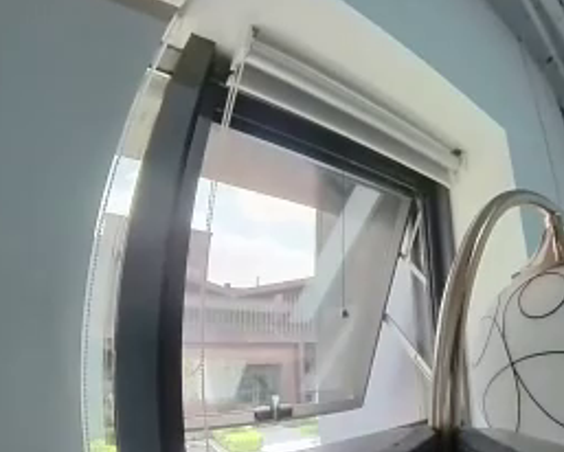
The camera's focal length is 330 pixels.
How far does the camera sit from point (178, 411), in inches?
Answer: 18.3 in.
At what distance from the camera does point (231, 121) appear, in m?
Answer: 0.717 m.
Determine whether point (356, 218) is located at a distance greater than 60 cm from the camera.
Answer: Yes.
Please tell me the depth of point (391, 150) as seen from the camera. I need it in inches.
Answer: 34.1 in.
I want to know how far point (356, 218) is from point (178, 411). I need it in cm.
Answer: 61.9 cm.
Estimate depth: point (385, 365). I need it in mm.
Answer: 933 mm.
